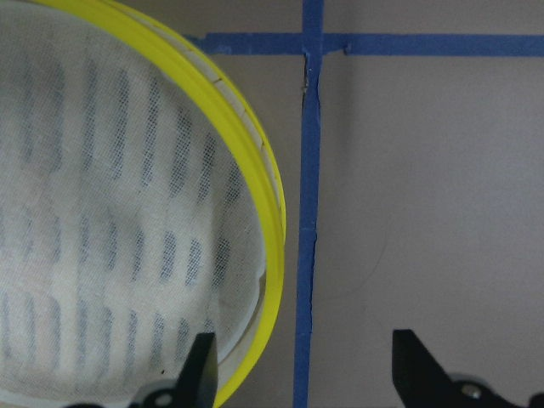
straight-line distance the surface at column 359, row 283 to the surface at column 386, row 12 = 146 mm
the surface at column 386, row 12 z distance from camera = 182 mm
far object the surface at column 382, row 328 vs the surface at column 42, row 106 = The surface at column 382, row 328
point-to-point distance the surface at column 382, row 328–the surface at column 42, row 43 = 233 mm
